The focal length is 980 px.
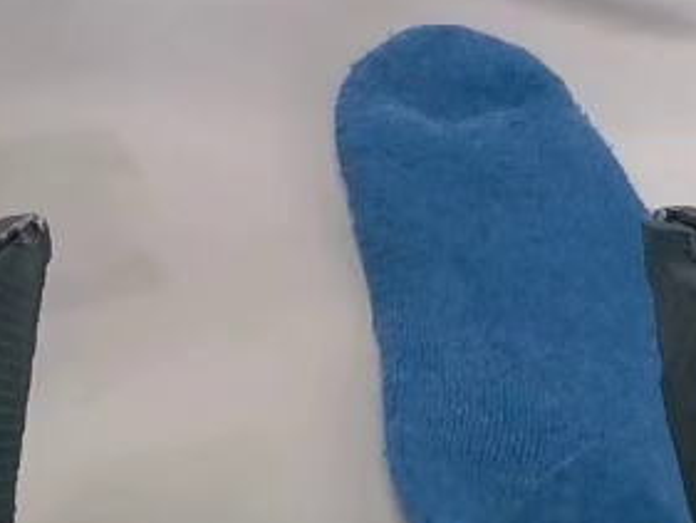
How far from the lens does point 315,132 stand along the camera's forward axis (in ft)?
0.811

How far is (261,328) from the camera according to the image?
20.0 centimetres

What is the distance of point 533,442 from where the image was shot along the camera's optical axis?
0.185 m

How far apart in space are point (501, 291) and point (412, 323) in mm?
21

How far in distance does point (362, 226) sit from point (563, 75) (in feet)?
0.316

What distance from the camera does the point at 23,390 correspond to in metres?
0.093

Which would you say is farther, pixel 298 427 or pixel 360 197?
pixel 360 197

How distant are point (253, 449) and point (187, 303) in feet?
0.121

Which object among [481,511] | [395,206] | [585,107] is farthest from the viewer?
[585,107]

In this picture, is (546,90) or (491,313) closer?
(491,313)

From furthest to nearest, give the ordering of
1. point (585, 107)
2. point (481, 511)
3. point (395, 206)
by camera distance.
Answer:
point (585, 107)
point (395, 206)
point (481, 511)

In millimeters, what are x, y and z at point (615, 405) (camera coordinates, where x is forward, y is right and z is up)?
(193, 50, -26)

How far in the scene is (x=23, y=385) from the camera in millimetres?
93

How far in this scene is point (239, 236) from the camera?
21.7 centimetres

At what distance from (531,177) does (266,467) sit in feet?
0.318

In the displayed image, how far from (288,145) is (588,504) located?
0.111m

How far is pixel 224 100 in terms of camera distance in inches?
9.83

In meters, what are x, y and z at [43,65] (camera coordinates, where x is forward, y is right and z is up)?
(0.247, -0.080, 0.052)

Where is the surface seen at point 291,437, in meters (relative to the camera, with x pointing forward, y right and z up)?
(0.183, -0.011, -0.032)

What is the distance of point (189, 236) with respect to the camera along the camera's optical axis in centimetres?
21.4

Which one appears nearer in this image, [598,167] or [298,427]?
[298,427]

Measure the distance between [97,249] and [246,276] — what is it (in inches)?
1.28

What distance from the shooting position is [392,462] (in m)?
0.180
